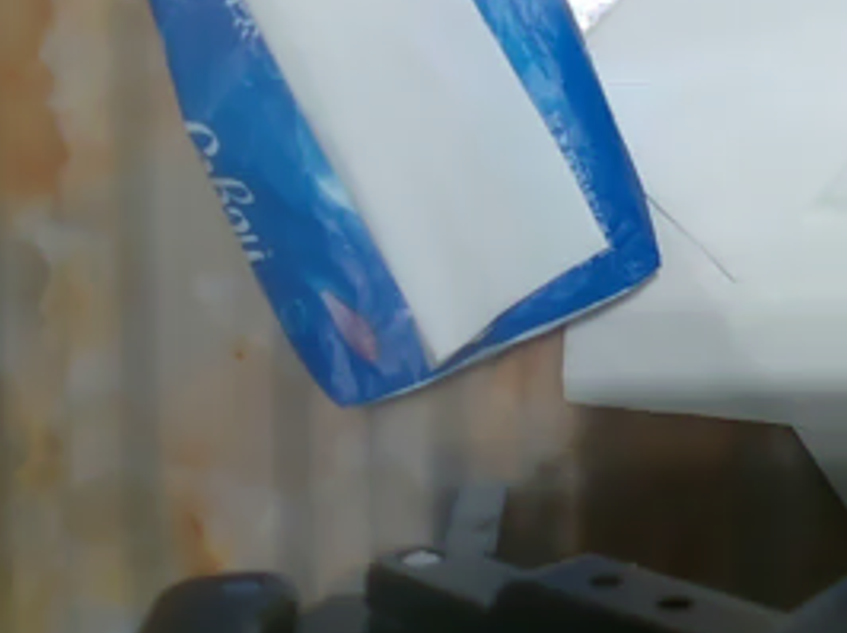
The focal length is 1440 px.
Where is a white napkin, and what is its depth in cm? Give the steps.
Location: (425, 116)
Edge pixels: (312, 128), (490, 35)
Span in pixels = √((490 - 312)² + (128 - 35)²) = 201 px
Actual span ≈ 5.2 cm
Distance from the camera = focal length × actual span / span in pixels = 1440 × 5.2 / 201 = 37.3 cm
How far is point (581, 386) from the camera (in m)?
0.424
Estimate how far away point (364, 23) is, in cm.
37.3
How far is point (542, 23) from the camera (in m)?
0.386
